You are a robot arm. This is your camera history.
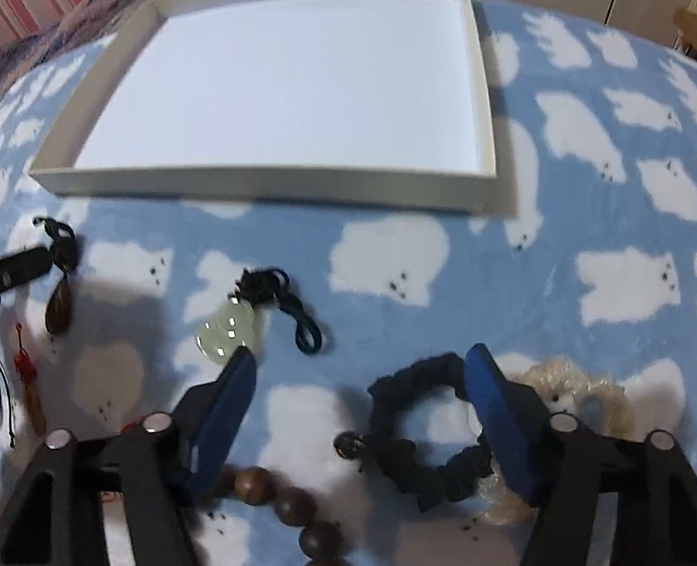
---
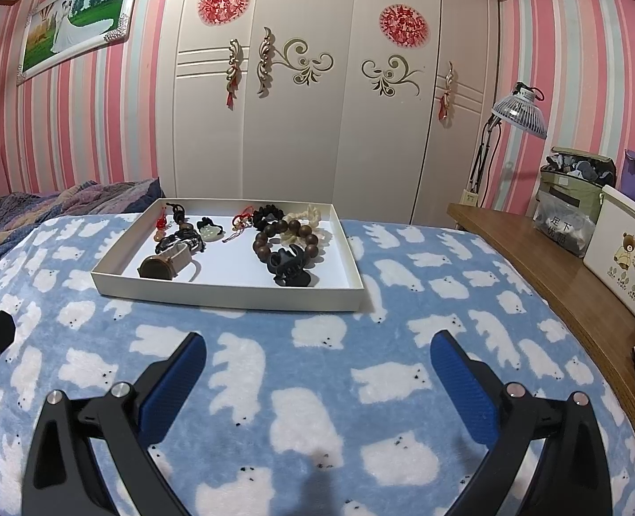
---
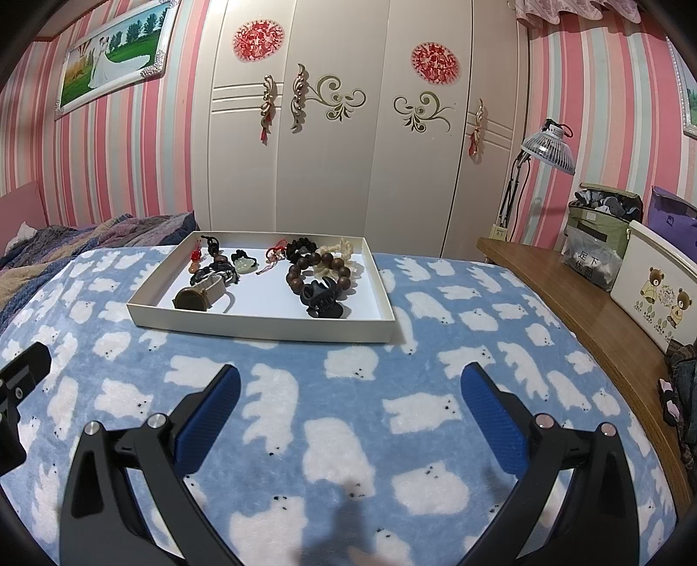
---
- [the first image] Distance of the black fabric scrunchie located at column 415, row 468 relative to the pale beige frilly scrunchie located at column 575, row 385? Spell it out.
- eight centimetres
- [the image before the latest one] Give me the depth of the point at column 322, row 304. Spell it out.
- thirty centimetres
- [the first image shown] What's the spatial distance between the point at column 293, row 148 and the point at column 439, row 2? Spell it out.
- twenty-one centimetres
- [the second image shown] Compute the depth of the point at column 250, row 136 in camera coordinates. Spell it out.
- one hundred two centimetres
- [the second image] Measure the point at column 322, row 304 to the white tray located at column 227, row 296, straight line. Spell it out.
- ten centimetres
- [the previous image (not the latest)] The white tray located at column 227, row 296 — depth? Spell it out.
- twenty-eight centimetres
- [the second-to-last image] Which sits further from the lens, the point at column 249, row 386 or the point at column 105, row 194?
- the point at column 105, row 194
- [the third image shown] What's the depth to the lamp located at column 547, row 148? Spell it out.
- fifty-four centimetres
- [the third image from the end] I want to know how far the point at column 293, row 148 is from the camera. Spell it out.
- twenty-one centimetres
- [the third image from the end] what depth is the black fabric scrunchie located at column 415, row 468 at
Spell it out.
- fourteen centimetres
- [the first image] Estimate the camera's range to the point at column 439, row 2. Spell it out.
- twenty-six centimetres
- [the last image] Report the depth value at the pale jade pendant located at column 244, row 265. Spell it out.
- forty centimetres
